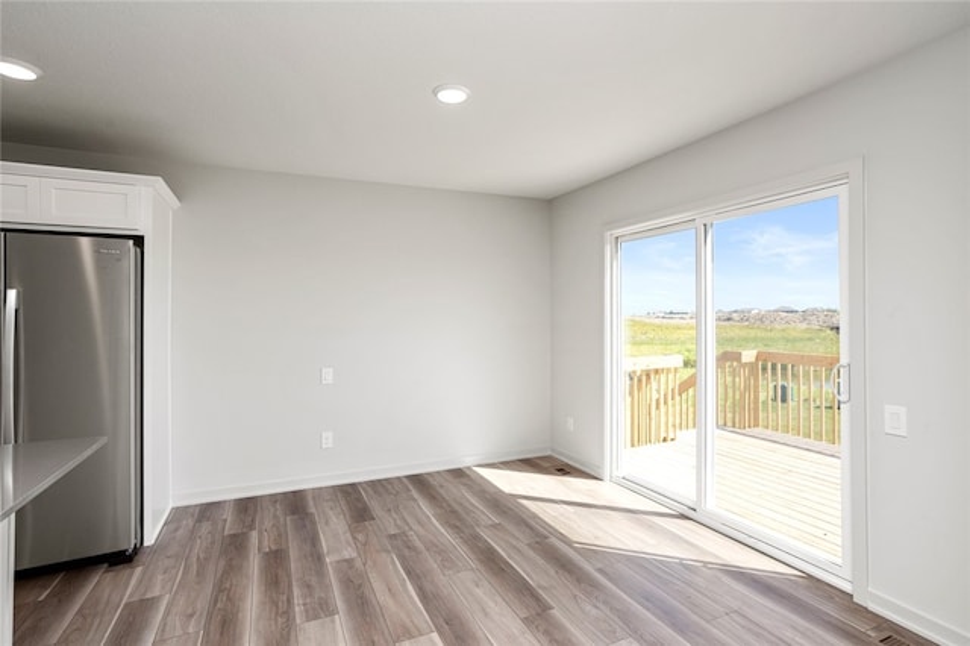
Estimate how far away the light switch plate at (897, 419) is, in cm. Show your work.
Opposite edges: (895, 404), (895, 436)
Actual size ≈ 13.9 cm
Apparent size = 436 − 404 = 32 px
Focal length ≈ 490 px
Distance from the camera = focal length × actual size / apparent size = 490 × 13.9 / 32 = 212.8 cm
